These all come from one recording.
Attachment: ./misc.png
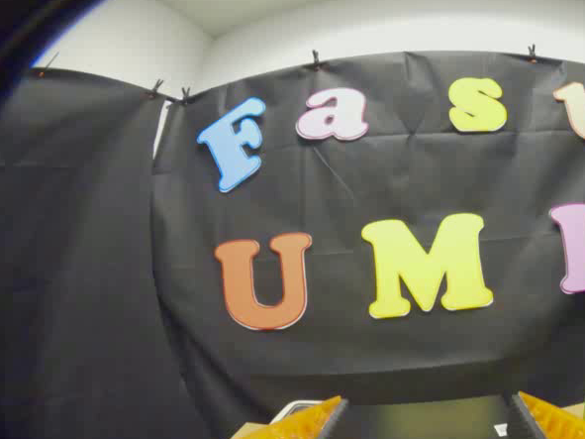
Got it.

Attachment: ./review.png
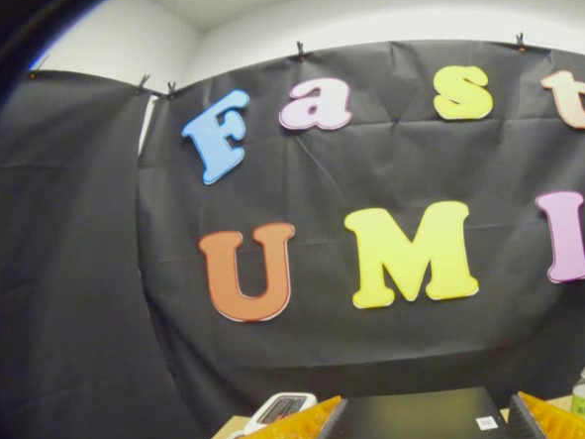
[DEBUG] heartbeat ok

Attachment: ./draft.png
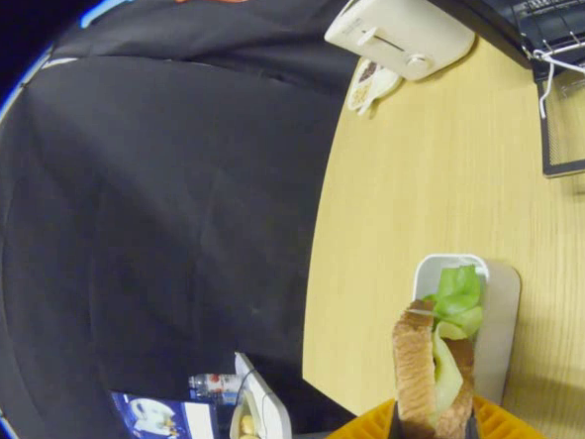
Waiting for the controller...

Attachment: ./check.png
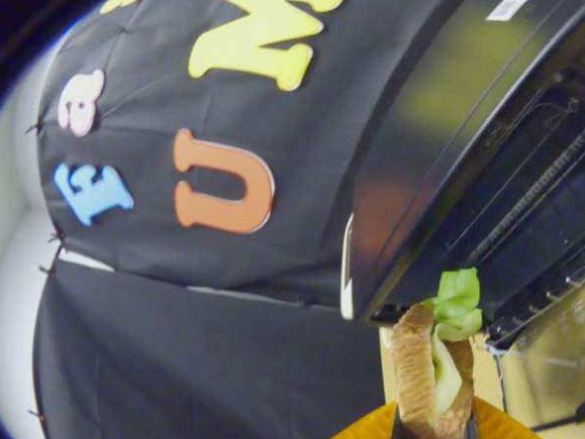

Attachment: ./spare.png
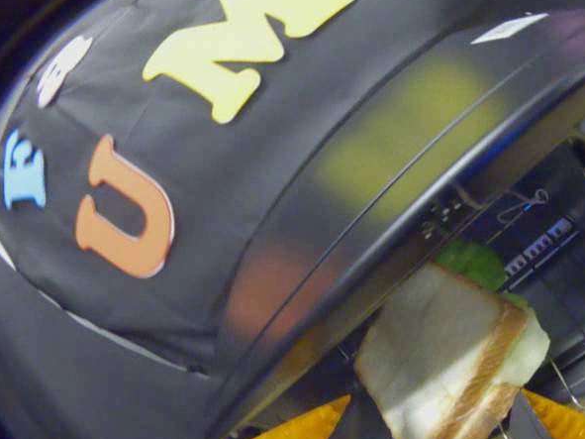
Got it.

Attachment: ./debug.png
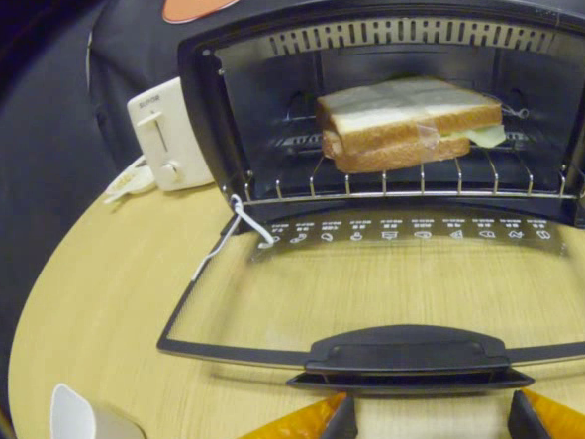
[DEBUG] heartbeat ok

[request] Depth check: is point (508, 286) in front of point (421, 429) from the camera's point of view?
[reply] No.
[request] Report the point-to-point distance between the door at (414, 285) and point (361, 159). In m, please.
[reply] 0.094 metres.
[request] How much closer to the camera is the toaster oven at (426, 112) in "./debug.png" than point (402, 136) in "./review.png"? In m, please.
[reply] 0.768 metres.
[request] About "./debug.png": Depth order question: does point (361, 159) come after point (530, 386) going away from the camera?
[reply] Yes.
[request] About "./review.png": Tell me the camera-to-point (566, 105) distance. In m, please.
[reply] 0.767 metres.
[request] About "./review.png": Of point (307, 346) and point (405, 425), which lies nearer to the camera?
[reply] Point (405, 425).
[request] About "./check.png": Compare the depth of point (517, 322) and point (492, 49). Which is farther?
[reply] Point (517, 322).
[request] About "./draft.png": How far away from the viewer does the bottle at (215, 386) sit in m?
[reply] 0.945 metres.
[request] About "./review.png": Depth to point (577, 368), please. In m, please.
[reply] 0.571 metres.
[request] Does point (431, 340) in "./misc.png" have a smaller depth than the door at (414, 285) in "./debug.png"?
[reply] No.
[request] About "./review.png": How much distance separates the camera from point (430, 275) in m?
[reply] 0.809 metres.
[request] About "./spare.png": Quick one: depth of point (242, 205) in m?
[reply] 0.603 metres.
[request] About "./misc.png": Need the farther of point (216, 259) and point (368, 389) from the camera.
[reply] Point (216, 259).
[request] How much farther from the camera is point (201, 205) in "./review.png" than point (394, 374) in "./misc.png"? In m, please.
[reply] 0.312 metres.
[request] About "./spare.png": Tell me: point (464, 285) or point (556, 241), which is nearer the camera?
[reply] Point (464, 285).
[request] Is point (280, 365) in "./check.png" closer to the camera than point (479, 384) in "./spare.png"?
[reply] No.
